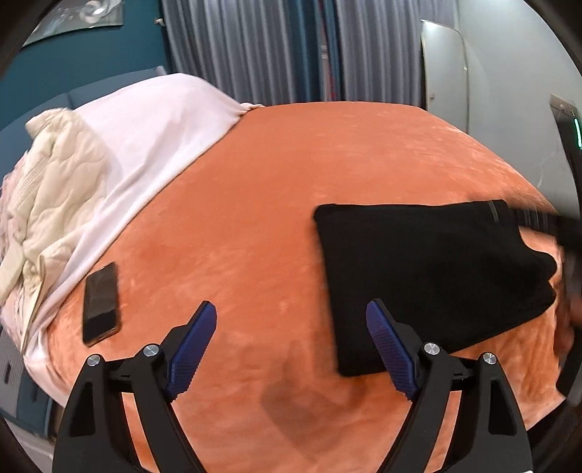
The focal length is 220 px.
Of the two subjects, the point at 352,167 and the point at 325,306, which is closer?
the point at 325,306

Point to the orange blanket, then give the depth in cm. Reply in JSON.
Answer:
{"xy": [291, 182], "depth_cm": 45.6}

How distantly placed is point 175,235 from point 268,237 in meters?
0.180

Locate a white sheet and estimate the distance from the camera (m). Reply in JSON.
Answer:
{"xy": [153, 146], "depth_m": 0.548}

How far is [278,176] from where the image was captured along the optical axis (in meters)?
0.486

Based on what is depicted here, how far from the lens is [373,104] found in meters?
1.224

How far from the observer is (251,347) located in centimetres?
20.8

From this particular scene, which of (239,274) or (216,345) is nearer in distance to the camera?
(216,345)

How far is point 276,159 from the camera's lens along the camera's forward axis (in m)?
0.567

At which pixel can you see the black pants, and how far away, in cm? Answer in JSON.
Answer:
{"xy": [433, 277], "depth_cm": 23.2}

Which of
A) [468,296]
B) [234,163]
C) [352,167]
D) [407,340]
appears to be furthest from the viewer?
[234,163]

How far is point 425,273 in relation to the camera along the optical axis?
0.239 metres

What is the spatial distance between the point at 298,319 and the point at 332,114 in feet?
3.468

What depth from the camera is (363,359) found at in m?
0.177

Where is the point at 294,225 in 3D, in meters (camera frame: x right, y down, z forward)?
(0.005, -0.029, 0.348)

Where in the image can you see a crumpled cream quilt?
[55, 189]

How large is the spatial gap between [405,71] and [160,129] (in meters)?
2.008

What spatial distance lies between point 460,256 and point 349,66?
78.11 inches

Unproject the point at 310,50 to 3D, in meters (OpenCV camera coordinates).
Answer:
(0.166, -1.652, 1.397)

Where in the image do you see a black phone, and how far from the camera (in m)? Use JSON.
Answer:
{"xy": [101, 304], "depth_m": 0.250}

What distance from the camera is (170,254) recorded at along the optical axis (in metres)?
0.332

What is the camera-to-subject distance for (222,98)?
1.004 meters
